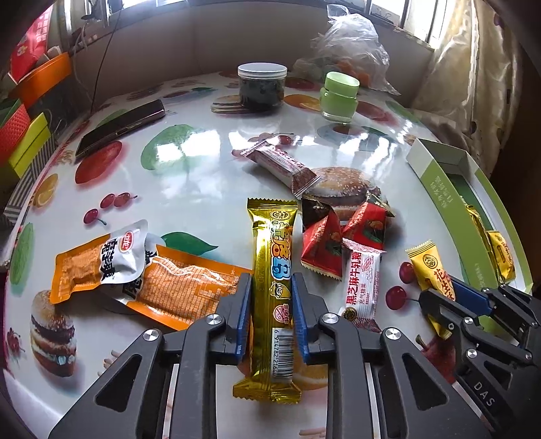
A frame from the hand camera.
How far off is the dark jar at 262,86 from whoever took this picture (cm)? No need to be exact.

24 cm.

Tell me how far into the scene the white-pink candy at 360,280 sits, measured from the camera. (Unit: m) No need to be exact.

0.12 m.

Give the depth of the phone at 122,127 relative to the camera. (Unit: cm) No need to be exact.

23 cm.

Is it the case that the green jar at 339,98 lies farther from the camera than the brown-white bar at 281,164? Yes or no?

Yes.

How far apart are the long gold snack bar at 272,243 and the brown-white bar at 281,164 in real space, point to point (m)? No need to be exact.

0.08 m.

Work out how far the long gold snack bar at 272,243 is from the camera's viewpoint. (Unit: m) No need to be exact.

0.12 m.

